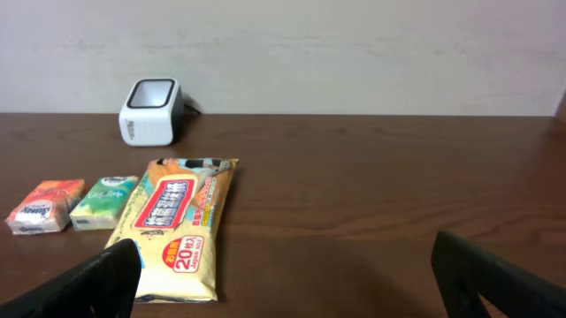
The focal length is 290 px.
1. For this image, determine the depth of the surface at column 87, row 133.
54.2 cm from the camera.
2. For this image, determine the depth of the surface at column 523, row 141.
49.8 cm from the camera.
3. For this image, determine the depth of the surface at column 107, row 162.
45.2 cm from the camera.
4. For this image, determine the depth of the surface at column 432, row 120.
57.8 cm from the camera.
